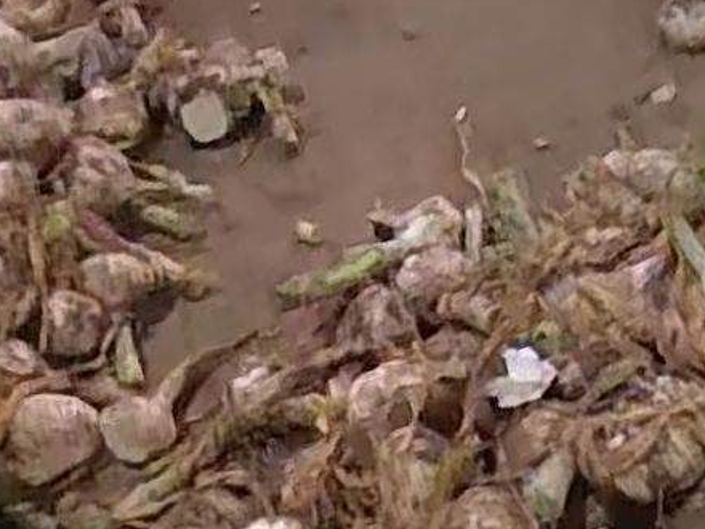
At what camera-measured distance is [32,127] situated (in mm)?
745

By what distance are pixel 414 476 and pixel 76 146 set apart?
1.461 feet

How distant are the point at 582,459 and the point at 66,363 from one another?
361 mm

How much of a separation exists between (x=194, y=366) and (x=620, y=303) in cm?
34.3

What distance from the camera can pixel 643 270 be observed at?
469mm

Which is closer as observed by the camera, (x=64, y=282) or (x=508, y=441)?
(x=508, y=441)

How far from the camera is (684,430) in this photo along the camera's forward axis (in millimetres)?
357

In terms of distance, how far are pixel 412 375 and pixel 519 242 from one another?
12.4 centimetres

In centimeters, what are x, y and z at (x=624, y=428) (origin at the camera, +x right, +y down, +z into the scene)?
(9.8, 5.9, 36.4)

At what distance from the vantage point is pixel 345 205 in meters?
0.78

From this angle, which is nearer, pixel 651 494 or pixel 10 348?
pixel 651 494

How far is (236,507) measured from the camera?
56.6 cm

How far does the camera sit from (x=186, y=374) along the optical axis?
0.65 m

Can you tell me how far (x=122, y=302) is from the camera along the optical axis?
675mm

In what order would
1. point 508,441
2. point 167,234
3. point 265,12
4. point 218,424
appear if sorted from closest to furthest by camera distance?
1. point 508,441
2. point 218,424
3. point 167,234
4. point 265,12

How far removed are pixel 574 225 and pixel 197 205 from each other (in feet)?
1.05

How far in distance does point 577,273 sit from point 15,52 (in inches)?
25.35

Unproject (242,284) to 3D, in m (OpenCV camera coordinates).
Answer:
(-0.074, 0.014, 0.706)

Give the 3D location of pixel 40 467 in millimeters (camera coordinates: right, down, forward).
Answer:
(-177, 116, 597)

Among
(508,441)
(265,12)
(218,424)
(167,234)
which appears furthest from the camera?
(265,12)

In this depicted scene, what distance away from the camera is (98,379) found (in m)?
0.64

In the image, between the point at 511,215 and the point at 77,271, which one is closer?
the point at 511,215

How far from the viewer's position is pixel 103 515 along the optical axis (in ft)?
1.92
